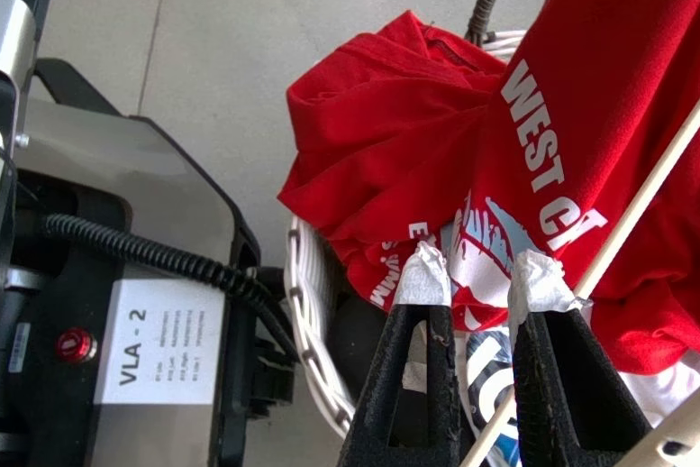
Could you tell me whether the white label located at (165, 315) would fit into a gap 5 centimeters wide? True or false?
False
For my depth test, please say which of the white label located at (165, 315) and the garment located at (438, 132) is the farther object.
The white label
